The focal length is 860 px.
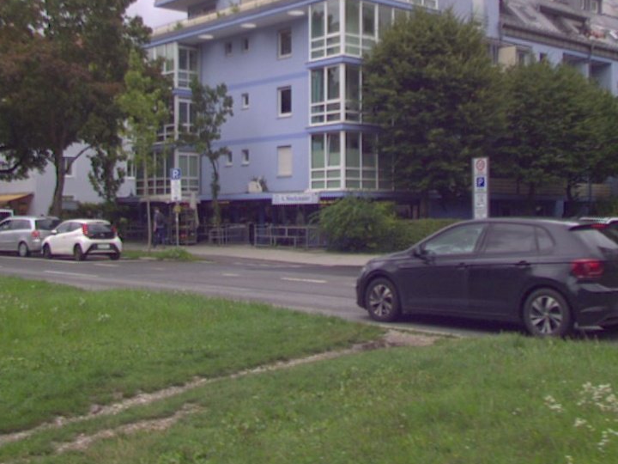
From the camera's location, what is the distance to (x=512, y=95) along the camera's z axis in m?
40.0

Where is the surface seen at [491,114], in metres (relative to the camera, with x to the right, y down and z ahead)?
(7.48, -4.70, 35.11)

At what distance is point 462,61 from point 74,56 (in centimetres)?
1731

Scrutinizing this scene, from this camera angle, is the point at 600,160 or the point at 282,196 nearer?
the point at 282,196

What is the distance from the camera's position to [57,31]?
37.7m

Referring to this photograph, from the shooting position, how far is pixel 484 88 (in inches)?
1375

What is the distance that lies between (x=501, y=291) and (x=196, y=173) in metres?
36.7

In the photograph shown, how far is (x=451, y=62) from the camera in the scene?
33.5m

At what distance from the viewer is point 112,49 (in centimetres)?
3884

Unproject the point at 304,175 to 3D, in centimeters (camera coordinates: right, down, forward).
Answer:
(-20, -256, 3957)

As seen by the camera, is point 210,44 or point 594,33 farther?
point 594,33

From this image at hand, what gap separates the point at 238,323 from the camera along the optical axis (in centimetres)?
1051

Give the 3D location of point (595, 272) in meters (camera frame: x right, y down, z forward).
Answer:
(3.12, 0.43, 9.39)

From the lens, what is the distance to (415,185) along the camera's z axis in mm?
34956

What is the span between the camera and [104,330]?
9744 millimetres

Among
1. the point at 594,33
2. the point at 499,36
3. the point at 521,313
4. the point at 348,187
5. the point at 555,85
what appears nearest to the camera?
the point at 521,313

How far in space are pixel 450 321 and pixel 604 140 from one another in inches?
1325

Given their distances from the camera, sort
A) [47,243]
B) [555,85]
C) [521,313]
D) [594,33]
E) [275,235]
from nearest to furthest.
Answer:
1. [521,313]
2. [47,243]
3. [555,85]
4. [275,235]
5. [594,33]

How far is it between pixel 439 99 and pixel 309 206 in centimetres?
857

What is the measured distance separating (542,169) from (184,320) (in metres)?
33.4

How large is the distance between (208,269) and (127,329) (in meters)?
17.0

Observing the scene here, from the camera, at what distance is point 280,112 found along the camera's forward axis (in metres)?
41.1

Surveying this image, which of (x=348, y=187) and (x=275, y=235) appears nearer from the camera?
(x=348, y=187)
